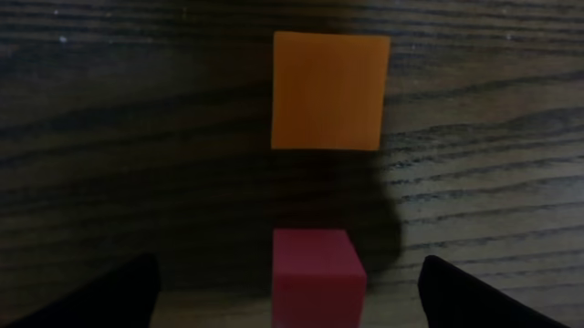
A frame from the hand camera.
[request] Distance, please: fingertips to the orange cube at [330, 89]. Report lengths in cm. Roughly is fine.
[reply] 6
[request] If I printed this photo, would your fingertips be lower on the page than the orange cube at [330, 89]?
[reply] yes
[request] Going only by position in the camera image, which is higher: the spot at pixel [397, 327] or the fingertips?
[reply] the fingertips
